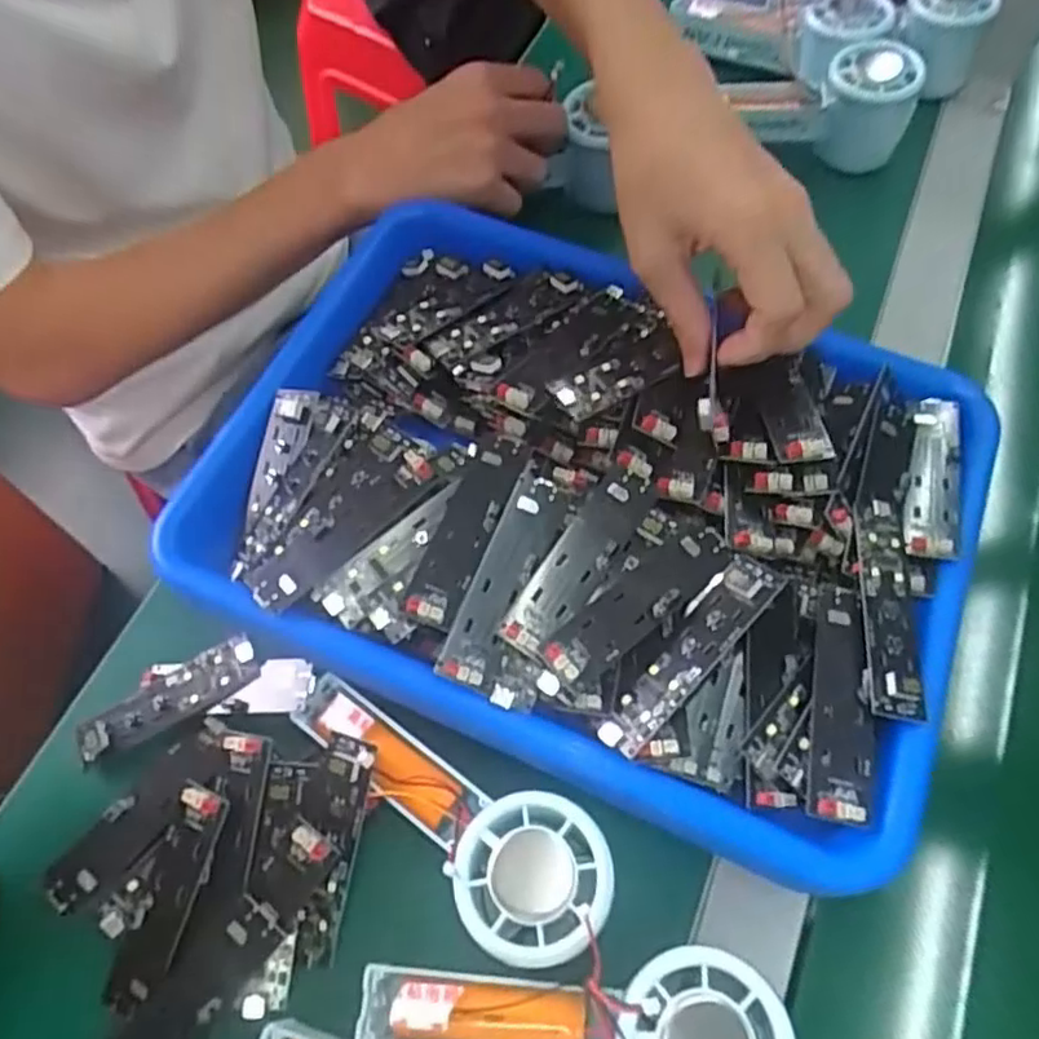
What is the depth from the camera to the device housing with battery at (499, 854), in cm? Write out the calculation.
Edge pixels: (325, 674), (562, 963)
Physical size across the line of sight ~ 14.9 cm
Size in pixels = sqrt((562 - 325)**2 + (963 - 674)**2) = 374 px
Focal length ~ 790 px
Distance = focal length * physical size / size in pixels = 790 * 14.9 / 374 = 31.5 cm
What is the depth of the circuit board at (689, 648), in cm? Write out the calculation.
Edge pixels: (764, 564), (610, 746)
Physical size across the line of sight ~ 9.3 cm
Size in pixels = sqrt((764 - 610)**2 + (746 - 564)**2) = 238 px
Distance = focal length * physical size / size in pixels = 790 * 9.3 / 238 = 30.9 cm
